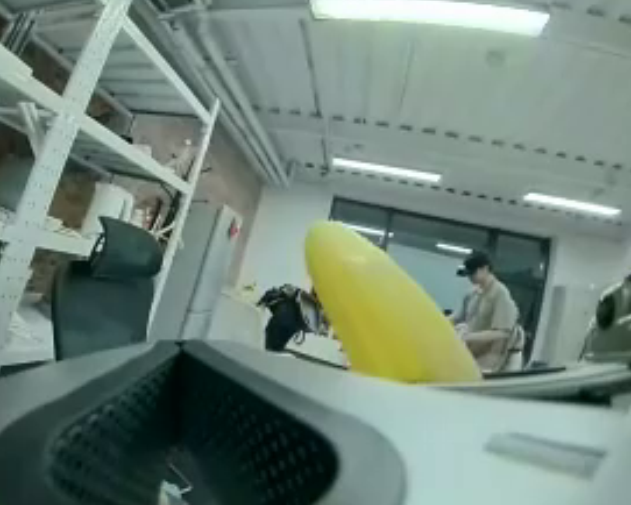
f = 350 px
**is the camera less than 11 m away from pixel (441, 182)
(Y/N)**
Y

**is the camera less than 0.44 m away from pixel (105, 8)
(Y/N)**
N

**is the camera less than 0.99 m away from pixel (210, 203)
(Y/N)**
N

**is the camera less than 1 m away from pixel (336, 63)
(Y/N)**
N

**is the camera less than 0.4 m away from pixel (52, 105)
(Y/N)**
N

